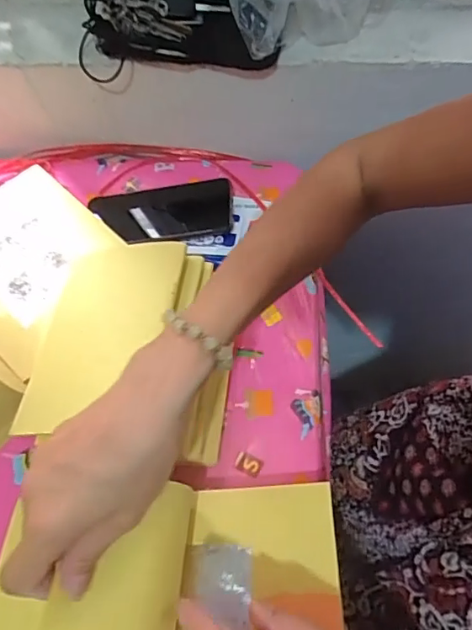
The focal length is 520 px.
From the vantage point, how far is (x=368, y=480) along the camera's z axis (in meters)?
0.564

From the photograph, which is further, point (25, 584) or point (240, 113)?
point (240, 113)

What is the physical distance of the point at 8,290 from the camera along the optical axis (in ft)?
1.869

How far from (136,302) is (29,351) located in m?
0.142

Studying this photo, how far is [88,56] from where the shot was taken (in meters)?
0.543

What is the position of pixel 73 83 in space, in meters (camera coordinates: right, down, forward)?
(-0.183, -0.262, 0.575)

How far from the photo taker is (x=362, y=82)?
53.0 centimetres

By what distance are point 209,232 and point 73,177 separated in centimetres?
20.0

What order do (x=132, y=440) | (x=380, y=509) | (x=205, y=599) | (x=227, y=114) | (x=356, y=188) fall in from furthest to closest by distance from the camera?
(x=227, y=114) → (x=380, y=509) → (x=205, y=599) → (x=356, y=188) → (x=132, y=440)

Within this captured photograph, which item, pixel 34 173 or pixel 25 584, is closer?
pixel 25 584

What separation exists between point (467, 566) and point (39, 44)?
673 mm

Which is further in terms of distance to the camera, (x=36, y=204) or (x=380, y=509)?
(x=36, y=204)

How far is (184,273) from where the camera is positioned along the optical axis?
0.451m

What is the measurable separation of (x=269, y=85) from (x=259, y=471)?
39.3 cm

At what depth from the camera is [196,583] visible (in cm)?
40.3

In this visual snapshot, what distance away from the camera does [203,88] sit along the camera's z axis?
560 mm

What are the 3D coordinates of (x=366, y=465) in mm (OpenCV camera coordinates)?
(141, 158, 573)

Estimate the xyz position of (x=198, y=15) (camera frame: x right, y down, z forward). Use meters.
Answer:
(-0.042, -0.331, 0.540)

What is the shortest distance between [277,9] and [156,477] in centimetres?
42.4

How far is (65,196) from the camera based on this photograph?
61.2cm

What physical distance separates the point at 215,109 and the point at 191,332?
1.229ft

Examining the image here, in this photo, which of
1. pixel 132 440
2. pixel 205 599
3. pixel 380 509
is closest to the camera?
pixel 132 440

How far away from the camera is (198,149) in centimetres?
64.4
